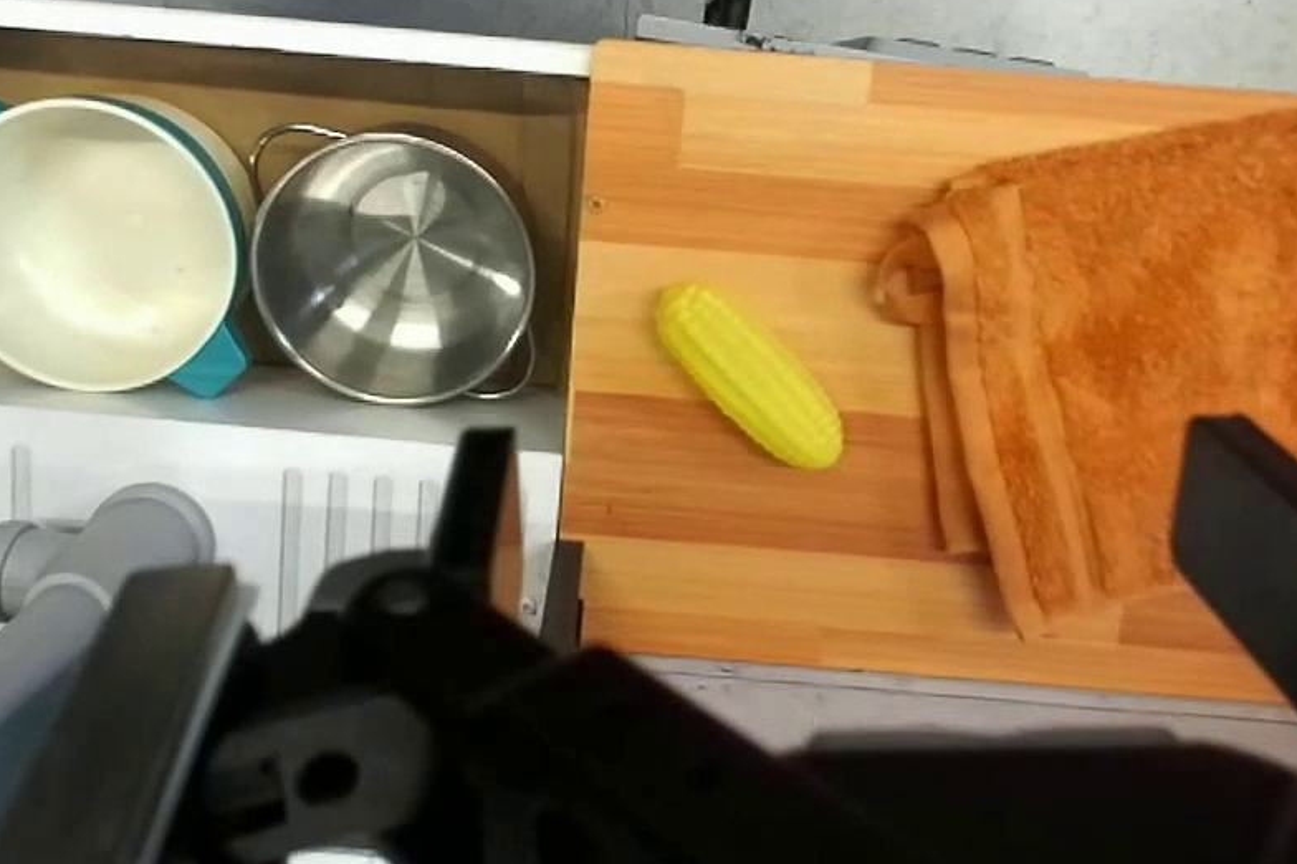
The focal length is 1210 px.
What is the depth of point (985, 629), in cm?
50.2
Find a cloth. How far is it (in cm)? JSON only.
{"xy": [1203, 300], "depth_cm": 45.8}
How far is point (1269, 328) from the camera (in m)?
0.461
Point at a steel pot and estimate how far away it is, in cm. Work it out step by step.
Pixel: (394, 270)
Edges: (252, 268), (535, 268)
Span in the image = 535 - 252 = 283 px
Actual span: about 11.9 cm
Depth = focal length * actual span / span in the image = 1210 * 11.9 / 283 = 50.9 cm
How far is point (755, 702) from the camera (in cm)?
48.5
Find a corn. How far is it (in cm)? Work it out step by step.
Pixel: (751, 378)
Edges: (657, 294), (839, 458)
Span in the image = sqrt((839 - 657)^2 + (458 - 294)^2) = 245 px
Actual span: about 9.4 cm
Depth = focal length * actual span / span in the image = 1210 * 9.4 / 245 = 46.4 cm
